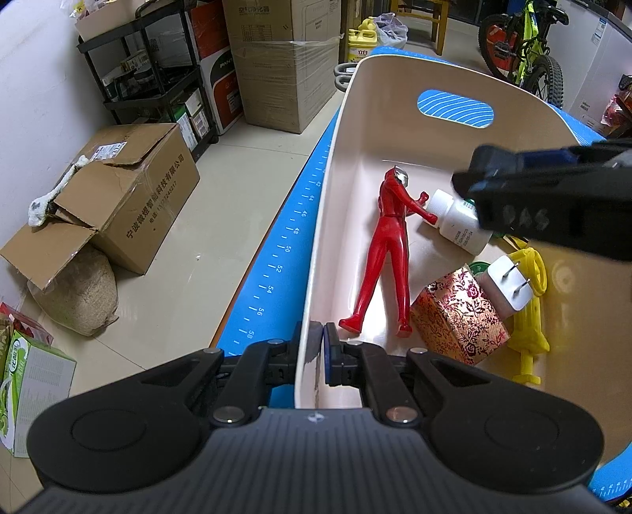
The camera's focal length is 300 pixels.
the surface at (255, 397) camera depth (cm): 7
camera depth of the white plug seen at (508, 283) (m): 0.16
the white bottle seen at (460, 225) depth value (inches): 9
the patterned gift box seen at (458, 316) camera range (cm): 16
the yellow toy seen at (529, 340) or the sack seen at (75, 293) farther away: sack
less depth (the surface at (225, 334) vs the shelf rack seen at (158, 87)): surface at (225, 334)
